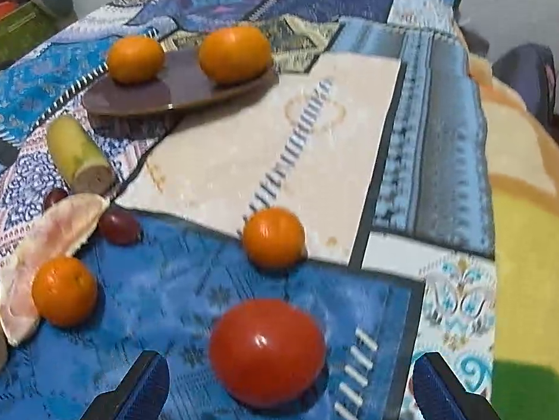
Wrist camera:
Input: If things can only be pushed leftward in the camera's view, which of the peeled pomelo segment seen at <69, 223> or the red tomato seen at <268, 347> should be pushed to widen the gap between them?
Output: The peeled pomelo segment
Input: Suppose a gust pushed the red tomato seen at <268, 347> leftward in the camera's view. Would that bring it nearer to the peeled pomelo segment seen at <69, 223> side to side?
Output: Yes
